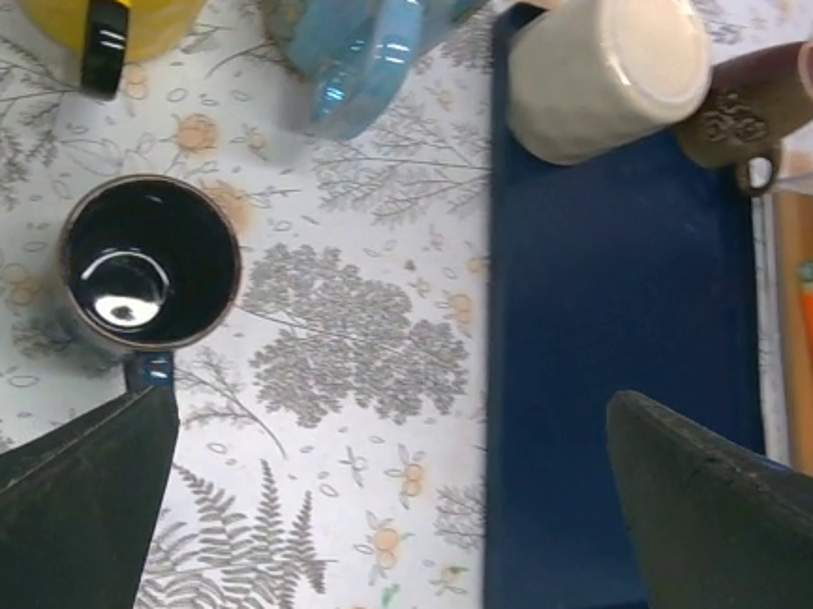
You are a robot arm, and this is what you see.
A tray lid slides in from the camera's right side. Which is hidden first: the dark blue mug located at <145, 277> or the small brown mug located at <768, 93>? Return JSON.
=> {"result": "the small brown mug"}
If the tray located at <622, 252> were pushed to the right in the image, would it end up nearer the photo's centre? Return JSON.
=> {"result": "no"}
Could the gripper sweep through the whole right half of the photo and hit the dark blue mug located at <145, 277>? Return JSON.
=> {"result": "no"}
If the small brown mug located at <768, 93> gets towed away from the middle of the image, which side goes first, right or left? Return JSON.
=> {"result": "right"}
